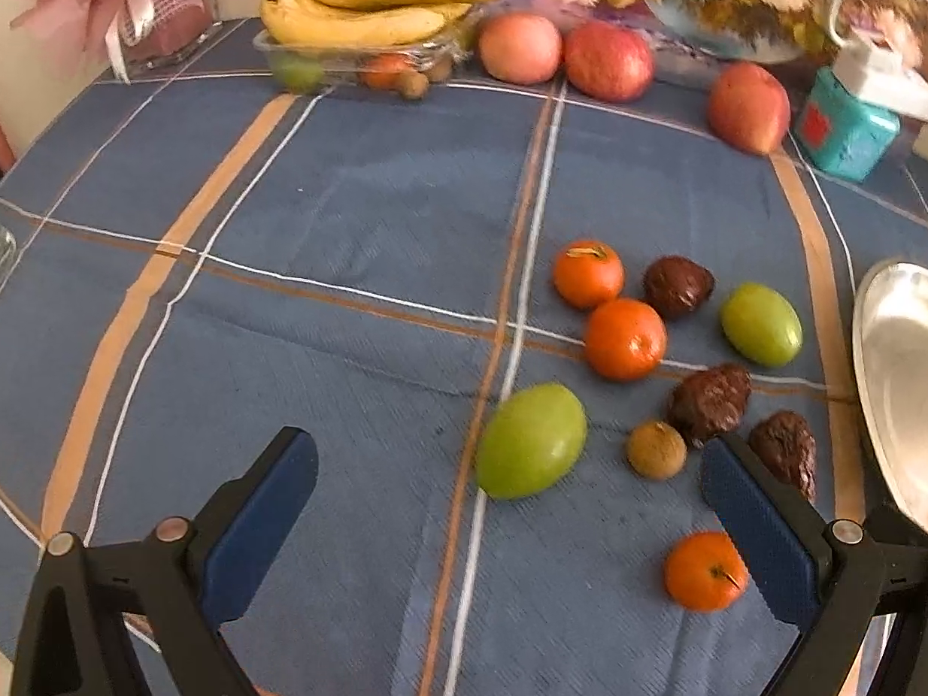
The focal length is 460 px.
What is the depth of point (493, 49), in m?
0.344
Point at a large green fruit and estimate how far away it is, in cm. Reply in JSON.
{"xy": [532, 440], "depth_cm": 16.9}
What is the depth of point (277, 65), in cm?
32.3
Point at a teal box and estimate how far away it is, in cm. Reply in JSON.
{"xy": [845, 134], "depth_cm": 31.1}
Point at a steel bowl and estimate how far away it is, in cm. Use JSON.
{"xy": [900, 324], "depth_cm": 25.2}
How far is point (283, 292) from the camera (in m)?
0.234
